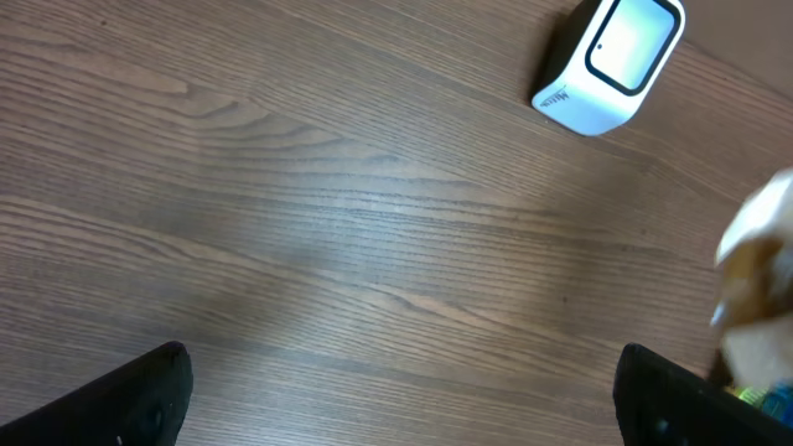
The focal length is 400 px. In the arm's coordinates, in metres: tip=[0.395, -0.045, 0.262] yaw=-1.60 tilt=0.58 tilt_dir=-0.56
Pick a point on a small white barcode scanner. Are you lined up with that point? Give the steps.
Small white barcode scanner: pixel (621, 35)
Where the gripper would land: (302, 271)
Error right in the picture ≈ 0.273 m
Error up in the picture ≈ 0.217 m
Picture right, in the arm's axes = (cos(yaw), sin(yaw)) = (cos(-1.60), sin(-1.60)) = (-0.029, -1.000)
Picture up, in the arm's axes = (-sin(yaw), cos(yaw)) = (1.000, -0.029)
Move = error right · picture right + error up · picture up = 0.273 · (-0.029, -1.000) + 0.217 · (1.000, -0.029) = (0.209, -0.279) m
Target = tip + move = (0.395, -0.045) + (0.209, -0.279) = (0.604, -0.324) m
Distance to move = √(0.209² + (-0.279)²) = 0.349 m
Lined up (within 0.02 m)? 0.349 ≥ 0.02, so no
